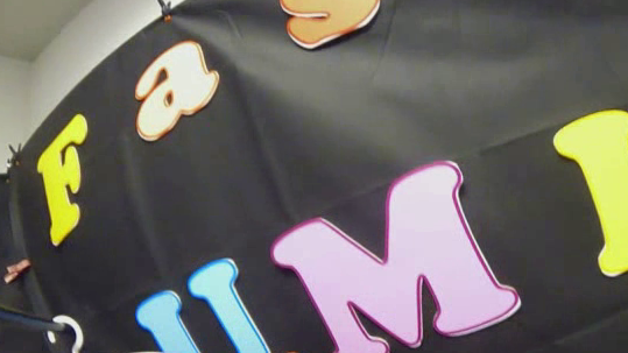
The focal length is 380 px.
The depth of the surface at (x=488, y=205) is 52 centimeters.
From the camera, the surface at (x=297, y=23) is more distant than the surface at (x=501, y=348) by 25 centimeters.
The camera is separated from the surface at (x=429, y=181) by 56 centimeters.
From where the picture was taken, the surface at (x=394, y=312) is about 54 centimeters away.
